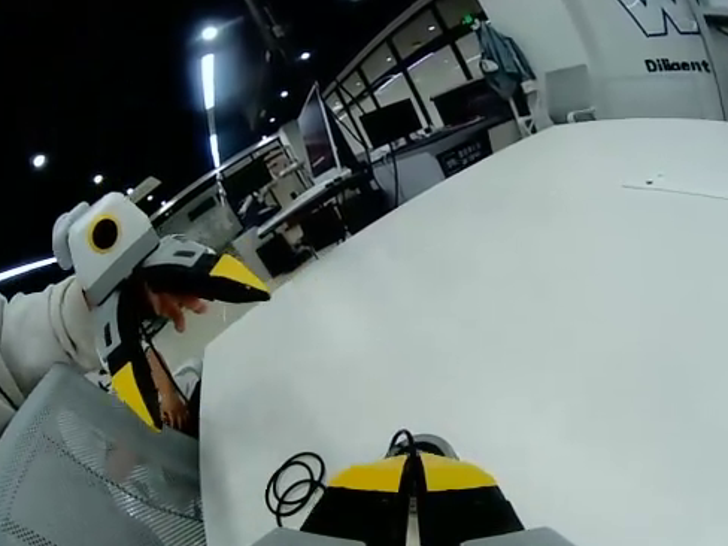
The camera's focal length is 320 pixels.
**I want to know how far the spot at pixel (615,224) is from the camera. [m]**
The camera is 0.235m from the spot at pixel (615,224).

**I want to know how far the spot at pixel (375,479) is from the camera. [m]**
The camera is 0.076m from the spot at pixel (375,479).

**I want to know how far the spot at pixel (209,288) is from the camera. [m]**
The camera is 0.203m from the spot at pixel (209,288).

